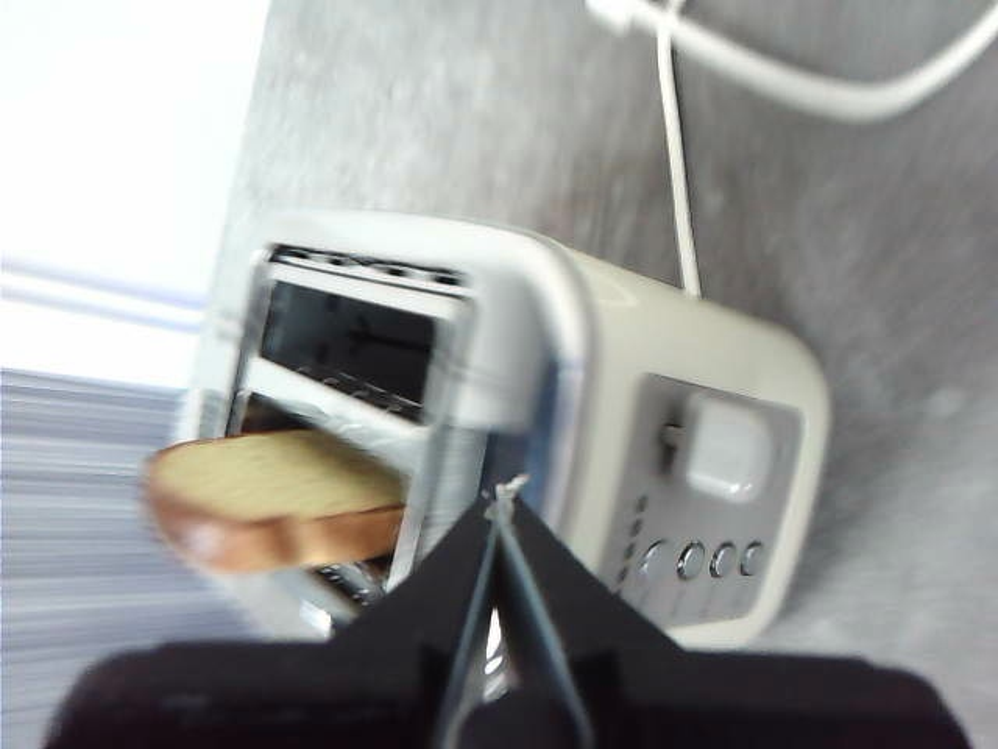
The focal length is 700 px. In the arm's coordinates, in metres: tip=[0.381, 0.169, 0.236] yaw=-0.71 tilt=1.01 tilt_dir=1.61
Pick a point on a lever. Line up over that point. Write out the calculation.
Lever: at (729, 445)
Where the gripper would land: (921, 557)
Gap right in the picture ≈ -0.002 m
Gap up in the picture ≈ 0.025 m
Picture right, in the arm's axes = (cos(yaw), sin(yaw)) = (cos(-0.71), sin(-0.71)) = (0.758, -0.652)
Picture up, in the arm's axes = (-sin(yaw), cos(yaw)) = (0.652, 0.758)
Move = gap right · picture right + gap up · picture up = -0.002 · (0.758, -0.652) + 0.025 · (0.652, 0.758) = (0.015, 0.020) m
Target = tip + move = (0.381, 0.169) + (0.015, 0.020) = (0.396, 0.189) m
Length of the move = √(0.015² + 0.020²) = 0.025 m
Lined up to begin with (within 0.02 m)? 0.025 ≥ 0.02, so no
